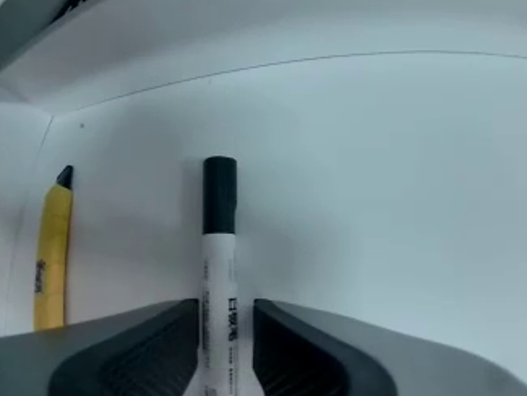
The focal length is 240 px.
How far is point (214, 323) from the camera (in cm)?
11.2
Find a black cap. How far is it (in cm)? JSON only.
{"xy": [221, 171], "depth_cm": 12.1}
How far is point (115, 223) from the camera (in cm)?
14.8
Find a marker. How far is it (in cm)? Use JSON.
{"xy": [221, 349], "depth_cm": 10.7}
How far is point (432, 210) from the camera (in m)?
0.092
